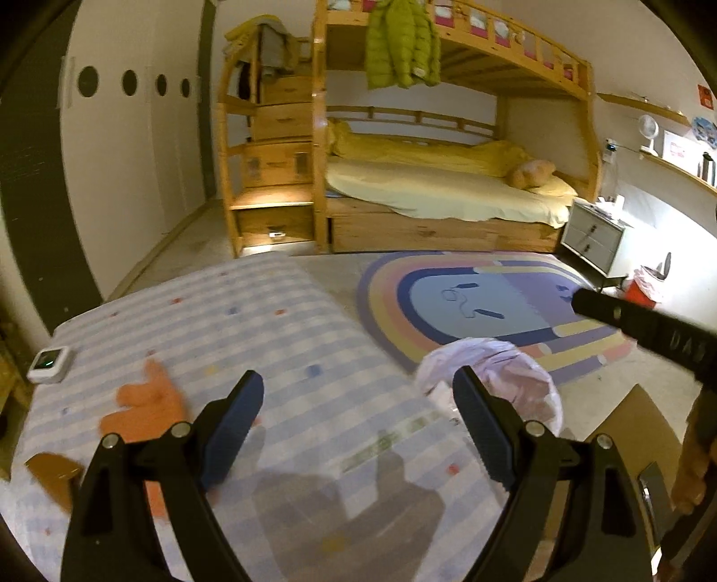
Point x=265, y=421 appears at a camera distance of 190 millimeters.
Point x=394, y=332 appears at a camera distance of 906 millimeters.
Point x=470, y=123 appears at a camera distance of 2197 millimeters.
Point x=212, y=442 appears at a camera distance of 65 millimeters.
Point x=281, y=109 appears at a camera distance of 1454 millimeters.
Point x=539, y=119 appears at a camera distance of 1641 millimeters.
